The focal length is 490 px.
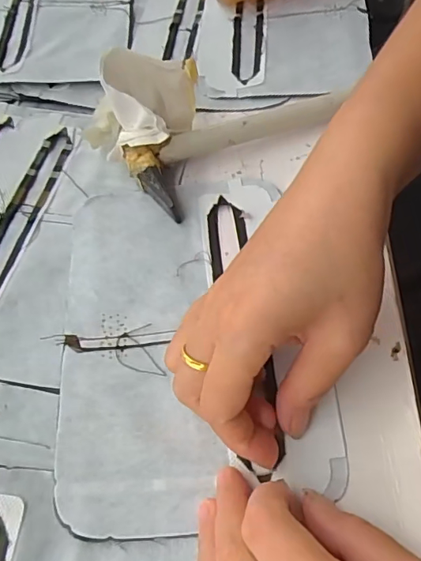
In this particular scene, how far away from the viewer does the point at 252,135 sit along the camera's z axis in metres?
0.320

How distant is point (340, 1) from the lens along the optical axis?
1.314 feet

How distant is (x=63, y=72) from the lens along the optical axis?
372 mm

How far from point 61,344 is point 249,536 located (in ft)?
0.454

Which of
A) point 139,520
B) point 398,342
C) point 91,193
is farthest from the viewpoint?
point 91,193

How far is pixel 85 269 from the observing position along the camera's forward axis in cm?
28.3

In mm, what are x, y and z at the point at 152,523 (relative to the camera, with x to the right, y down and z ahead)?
(-25, 104, 210)

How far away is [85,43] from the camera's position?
0.390 metres

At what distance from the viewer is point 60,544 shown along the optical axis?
0.672ft

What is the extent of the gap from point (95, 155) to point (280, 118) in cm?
12.5

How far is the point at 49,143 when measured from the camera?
13.49 inches

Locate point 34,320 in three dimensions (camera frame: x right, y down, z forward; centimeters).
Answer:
(-9.6, 2.2, 26.6)

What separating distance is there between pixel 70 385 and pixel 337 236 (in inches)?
5.84

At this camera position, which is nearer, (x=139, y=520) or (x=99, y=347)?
(x=139, y=520)

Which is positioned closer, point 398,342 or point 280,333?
point 280,333

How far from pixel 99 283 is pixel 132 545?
0.134 m

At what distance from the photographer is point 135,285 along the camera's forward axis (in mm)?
275

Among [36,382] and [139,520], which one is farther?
[36,382]

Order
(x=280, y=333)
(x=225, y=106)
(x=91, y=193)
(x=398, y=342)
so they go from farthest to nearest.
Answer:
(x=225, y=106) > (x=91, y=193) > (x=398, y=342) > (x=280, y=333)

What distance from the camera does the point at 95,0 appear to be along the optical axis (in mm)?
420

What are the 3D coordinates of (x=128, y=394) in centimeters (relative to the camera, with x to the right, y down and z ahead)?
(-4.1, 5.6, 24.1)

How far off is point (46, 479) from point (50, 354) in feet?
0.207

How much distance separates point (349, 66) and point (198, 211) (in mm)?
166
